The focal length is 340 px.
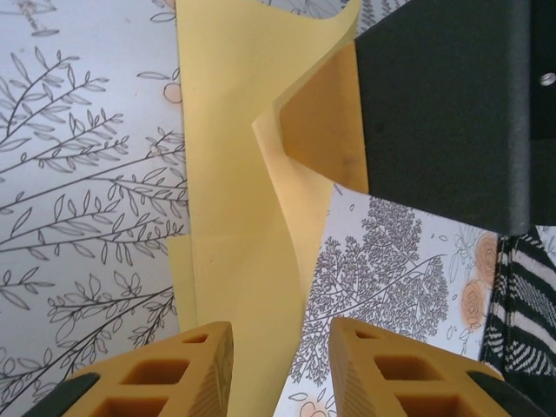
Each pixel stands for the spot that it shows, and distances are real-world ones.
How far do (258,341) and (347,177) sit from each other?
0.266 feet

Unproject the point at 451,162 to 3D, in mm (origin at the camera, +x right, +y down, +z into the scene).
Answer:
(37, -10, 70)

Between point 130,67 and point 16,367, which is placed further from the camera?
point 130,67

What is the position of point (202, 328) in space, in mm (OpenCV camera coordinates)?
(-18, 30, 85)

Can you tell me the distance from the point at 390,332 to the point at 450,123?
0.05 metres

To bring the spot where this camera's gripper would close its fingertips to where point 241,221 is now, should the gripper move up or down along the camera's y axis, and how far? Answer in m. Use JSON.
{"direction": "up", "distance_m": 0.030}

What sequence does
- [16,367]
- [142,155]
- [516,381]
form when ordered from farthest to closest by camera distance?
[516,381], [142,155], [16,367]

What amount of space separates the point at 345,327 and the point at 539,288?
256 millimetres

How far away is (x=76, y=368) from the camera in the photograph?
100 mm

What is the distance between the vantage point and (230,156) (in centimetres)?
13.9

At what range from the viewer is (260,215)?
142 mm

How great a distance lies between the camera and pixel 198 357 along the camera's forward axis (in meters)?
0.07

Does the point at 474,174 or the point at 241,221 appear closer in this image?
the point at 474,174

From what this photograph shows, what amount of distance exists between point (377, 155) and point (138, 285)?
8.5 cm

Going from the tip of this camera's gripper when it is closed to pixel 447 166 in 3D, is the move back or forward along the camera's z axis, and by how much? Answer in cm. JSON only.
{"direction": "back", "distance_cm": 2.2}

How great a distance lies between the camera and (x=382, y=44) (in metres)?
0.07

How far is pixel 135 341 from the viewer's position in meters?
0.11

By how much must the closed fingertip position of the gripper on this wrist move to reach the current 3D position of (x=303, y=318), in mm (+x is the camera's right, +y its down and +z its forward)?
(11, 12, 53)

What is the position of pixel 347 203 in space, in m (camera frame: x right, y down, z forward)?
(0.037, -0.002, 0.172)

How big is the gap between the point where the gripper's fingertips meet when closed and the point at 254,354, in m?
0.05

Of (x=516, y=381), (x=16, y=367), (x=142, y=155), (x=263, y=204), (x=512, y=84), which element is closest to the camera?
(x=512, y=84)

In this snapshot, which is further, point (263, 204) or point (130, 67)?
point (263, 204)

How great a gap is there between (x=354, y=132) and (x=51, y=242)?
9.2 centimetres

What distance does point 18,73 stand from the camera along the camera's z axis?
0.338ft

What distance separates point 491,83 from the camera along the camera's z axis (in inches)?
2.47

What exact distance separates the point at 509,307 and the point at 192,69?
0.829 feet

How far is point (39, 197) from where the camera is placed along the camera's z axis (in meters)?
0.10
